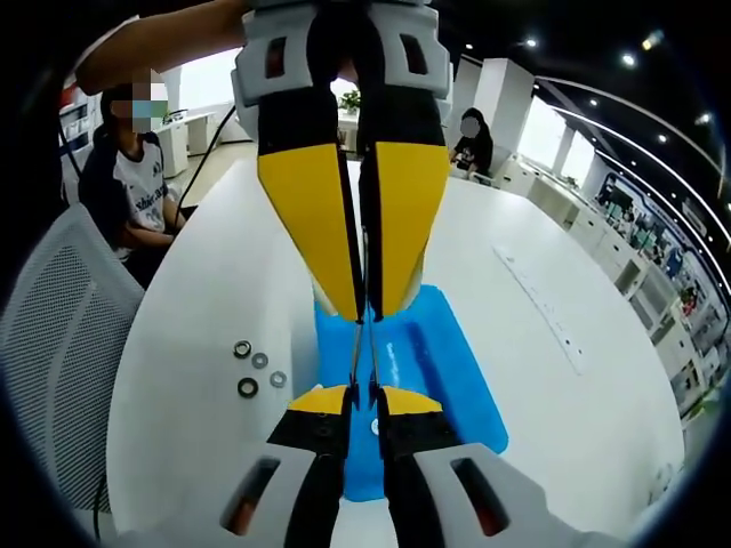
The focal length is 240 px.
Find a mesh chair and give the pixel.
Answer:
(58,341)

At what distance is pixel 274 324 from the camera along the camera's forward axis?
0.748ft

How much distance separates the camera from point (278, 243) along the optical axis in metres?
0.325

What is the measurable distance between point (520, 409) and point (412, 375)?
0.133 m

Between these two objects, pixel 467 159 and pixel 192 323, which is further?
pixel 467 159

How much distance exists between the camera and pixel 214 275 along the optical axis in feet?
0.842

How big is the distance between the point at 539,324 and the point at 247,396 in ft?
1.265

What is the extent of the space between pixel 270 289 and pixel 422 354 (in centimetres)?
18.0

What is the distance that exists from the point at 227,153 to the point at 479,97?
440.5cm

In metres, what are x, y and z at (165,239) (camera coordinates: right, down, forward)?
(-0.651, -0.128, 0.565)

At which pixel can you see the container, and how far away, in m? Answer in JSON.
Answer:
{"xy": [446, 376], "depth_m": 0.201}

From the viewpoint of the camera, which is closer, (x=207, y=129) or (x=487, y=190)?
(x=487, y=190)

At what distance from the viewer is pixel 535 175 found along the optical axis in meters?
2.246

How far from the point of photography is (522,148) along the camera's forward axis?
3.465 m

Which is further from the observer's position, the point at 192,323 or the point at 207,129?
the point at 207,129

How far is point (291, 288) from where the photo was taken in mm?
268

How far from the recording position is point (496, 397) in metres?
0.204

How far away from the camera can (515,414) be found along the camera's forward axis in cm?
18.9

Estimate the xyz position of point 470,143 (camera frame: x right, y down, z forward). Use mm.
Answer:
(936, -1247, 1825)
